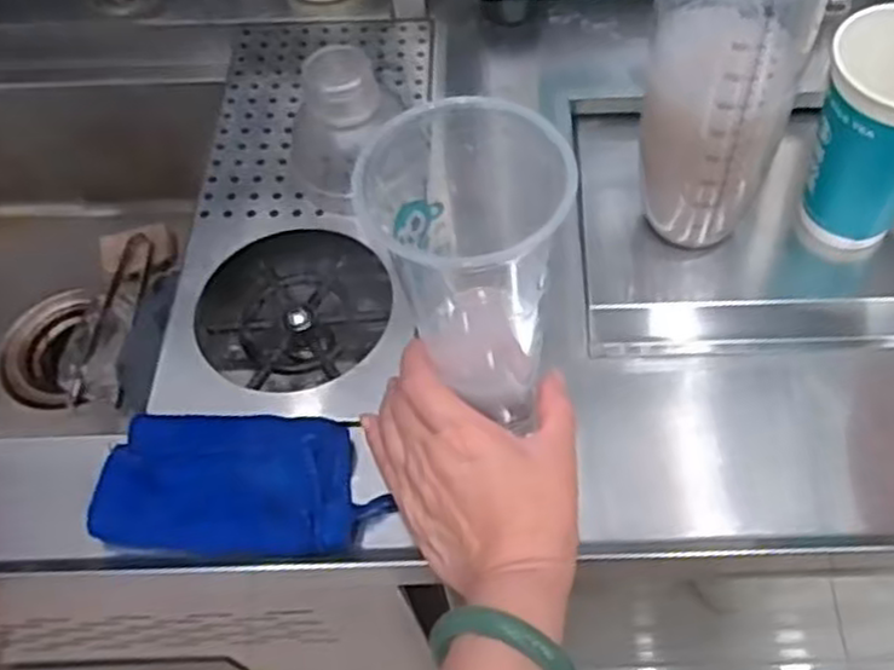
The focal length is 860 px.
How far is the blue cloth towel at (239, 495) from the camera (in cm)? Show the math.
Endpoints: (91, 498), (394, 502)
Actual size ≈ 15.6 cm
Size in pixels = sqrt((394 - 91)^2 + (502 - 498)^2) = 303 px
Depth = focal length * actual size / size in pixels = 860 * 15.6 / 303 = 44.3 cm
